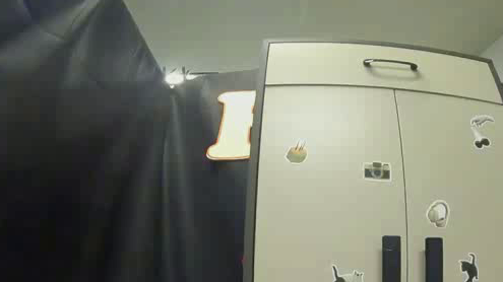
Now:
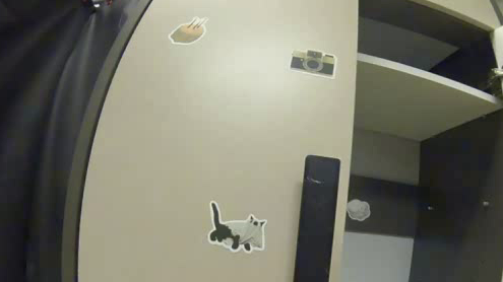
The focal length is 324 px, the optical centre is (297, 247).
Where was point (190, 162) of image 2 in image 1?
[316, 243]
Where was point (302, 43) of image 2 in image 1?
[367, 155]
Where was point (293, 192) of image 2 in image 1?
[377, 257]
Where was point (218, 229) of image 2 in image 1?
[337, 280]
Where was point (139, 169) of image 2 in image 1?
[286, 248]
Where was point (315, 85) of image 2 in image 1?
[380, 188]
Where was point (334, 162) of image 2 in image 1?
[397, 238]
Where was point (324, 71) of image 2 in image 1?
[384, 176]
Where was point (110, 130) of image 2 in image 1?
[263, 224]
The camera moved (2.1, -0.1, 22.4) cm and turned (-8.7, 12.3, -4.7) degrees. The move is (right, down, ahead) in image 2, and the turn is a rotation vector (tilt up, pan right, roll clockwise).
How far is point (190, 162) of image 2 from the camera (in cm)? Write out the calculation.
Match in image 1: (316, 243)
Lens distortion: too large to triangulate
Estimated depth: about 26.6 cm
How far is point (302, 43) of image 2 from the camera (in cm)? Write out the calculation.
Match in image 1: (367, 155)
Lens distortion: too large to triangulate
Estimated depth: about 27.6 cm
